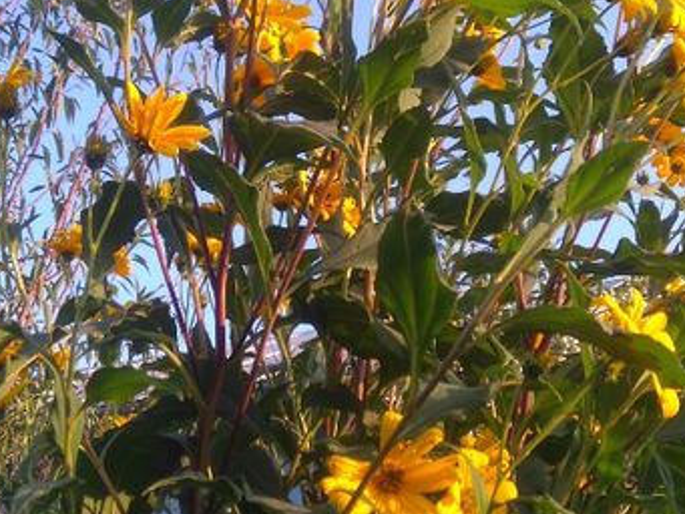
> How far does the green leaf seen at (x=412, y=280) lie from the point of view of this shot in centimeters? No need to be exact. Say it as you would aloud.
Ninety-two centimetres.
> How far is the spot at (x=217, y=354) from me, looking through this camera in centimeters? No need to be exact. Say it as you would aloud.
One hundred one centimetres.
